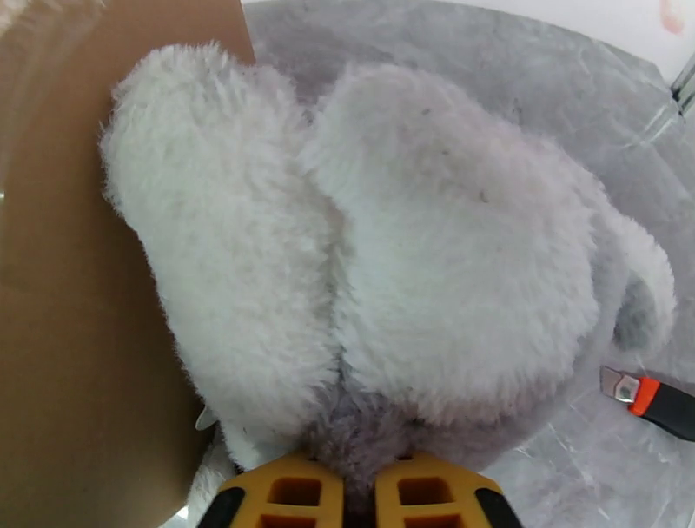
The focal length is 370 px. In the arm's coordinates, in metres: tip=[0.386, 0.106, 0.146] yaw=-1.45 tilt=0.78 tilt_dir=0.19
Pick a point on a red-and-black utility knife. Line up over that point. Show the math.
Red-and-black utility knife: at (650, 404)
Going straight down, the gripper lands at: (376, 406)
Error right in the image ≈ 0.209 m
Error up in the image ≈ -0.026 m
Image right, in the arm's axes = (cos(yaw), sin(yaw)) = (cos(-1.45), sin(-1.45)) = (0.121, -0.993)
Image up, in the arm's axes = (-sin(yaw), cos(yaw)) = (0.993, 0.121)
Move = error right × image right + error up × image up = 0.209 × (0.121, -0.993) + (-0.026) × (0.993, 0.121) = (-0.001, -0.211) m
New position = tip + move = (0.386, 0.106) + (-0.001, -0.211) = (0.385, -0.105) m
Distance to move = √((-0.001)² + (-0.211)²) = 0.211 m
Already lined up (within 0.02 m)? 0.211 ≥ 0.02, so no
